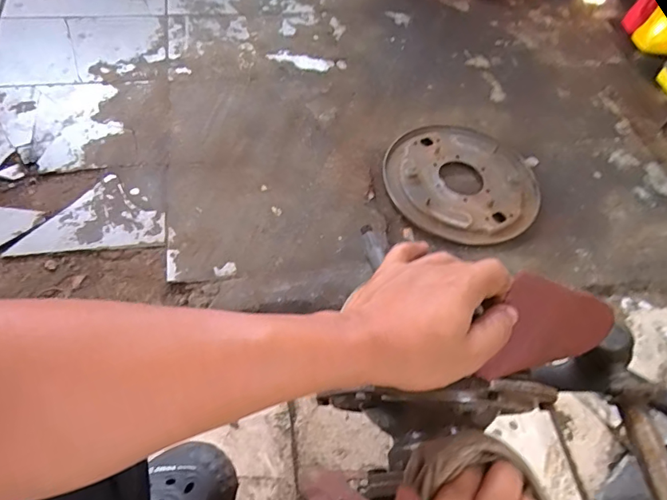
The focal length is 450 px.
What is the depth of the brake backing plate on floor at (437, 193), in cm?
92.1
